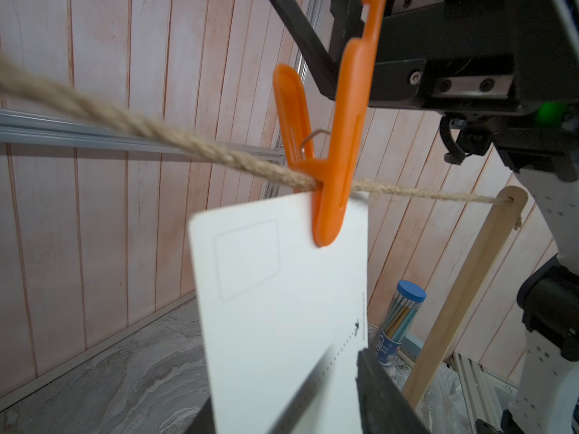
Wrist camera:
What depth would a depth sensor at the camera report for pixel (101, 318)?
A: 1036 millimeters B: 471 millimeters

B

Which is farther from the spot the photo was taken from, pixel (477, 417) or pixel (75, 354)?
A: pixel (477, 417) B: pixel (75, 354)

A

Pixel (420, 360) and pixel (283, 272): which is further from the camera?
A: pixel (283, 272) B: pixel (420, 360)

B

depth from camera for pixel (321, 349)
A: 93 millimeters B: 43 millimeters

A

How far away does pixel (26, 139) sit from the point where this was shot?
A: 304 millimeters B: 938 millimeters C: 1646 millimeters D: 534 millimeters

A

I'd like to know the distance between pixel (26, 139) and pixel (75, 354).
A: 347 millimeters B: 139 millimeters C: 220 millimeters

A

